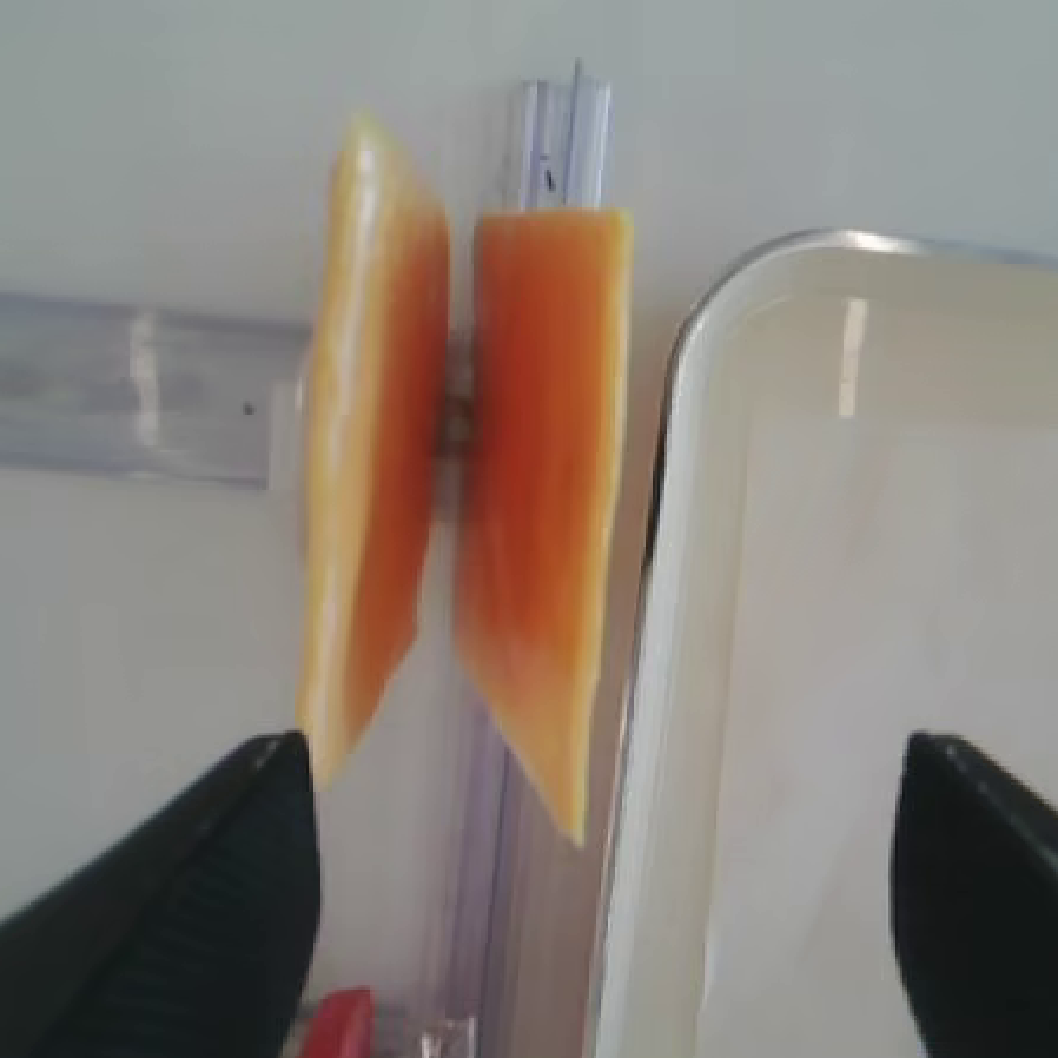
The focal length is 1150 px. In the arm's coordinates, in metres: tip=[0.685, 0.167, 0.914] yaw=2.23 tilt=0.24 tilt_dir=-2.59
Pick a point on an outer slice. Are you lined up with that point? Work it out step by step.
Outer slice: pixel (552, 269)
Where the gripper would land: (597, 687)
Offset right in the image ≈ -0.006 m
Offset up in the image ≈ 0.056 m
Image right, in the arm's axes = (cos(yaw), sin(yaw)) = (cos(2.23), sin(2.23)) = (-0.612, 0.790)
Image up, in the arm's axes = (-sin(yaw), cos(yaw)) = (-0.790, -0.612)
Move = offset right * image right + offset up * image up = -0.006 * (-0.612, 0.790) + 0.056 * (-0.790, -0.612) = (-0.041, -0.039) m
New position = tip + move = (0.685, 0.167) + (-0.041, -0.039) = (0.644, 0.128) m
Distance to move = sqrt((-0.041)^2 + (-0.039)^2) = 0.057 m
Lined up (within 0.02 m)? 0.057 >= 0.02, so no
